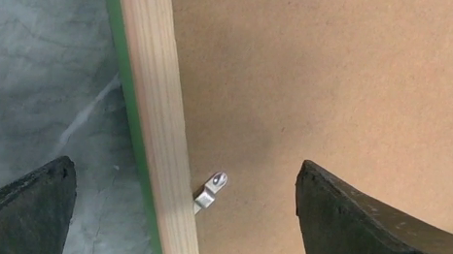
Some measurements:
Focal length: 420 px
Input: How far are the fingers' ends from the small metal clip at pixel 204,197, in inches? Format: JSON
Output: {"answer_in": 1.0}
